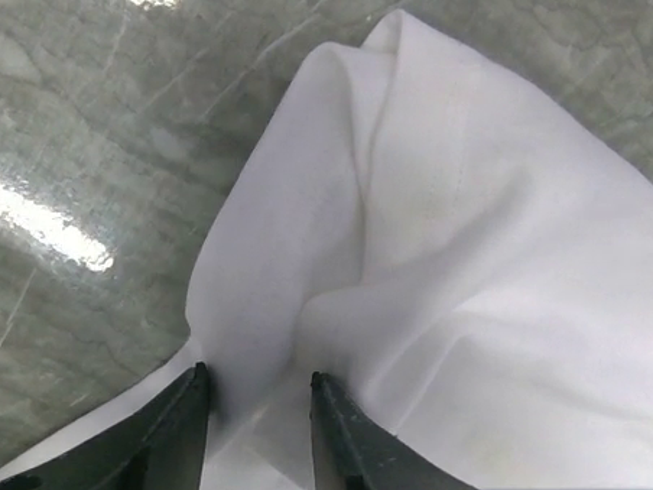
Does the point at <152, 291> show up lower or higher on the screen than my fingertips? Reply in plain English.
The point at <152, 291> is higher in the picture.

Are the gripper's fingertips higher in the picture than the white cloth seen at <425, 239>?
No.

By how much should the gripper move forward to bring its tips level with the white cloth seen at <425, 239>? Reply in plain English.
Depth-wise, along the approach, the white cloth seen at <425, 239> lies in front of the fingers by 0.030 m.

